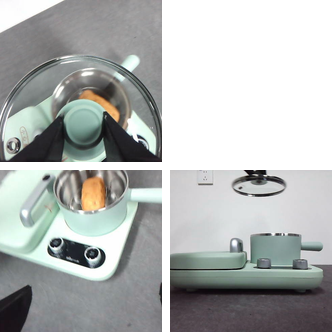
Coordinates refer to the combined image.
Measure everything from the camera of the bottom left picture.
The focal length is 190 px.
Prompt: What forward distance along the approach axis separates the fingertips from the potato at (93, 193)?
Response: Around 0.290 m to go.

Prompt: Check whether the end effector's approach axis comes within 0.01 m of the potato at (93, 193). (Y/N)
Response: N.

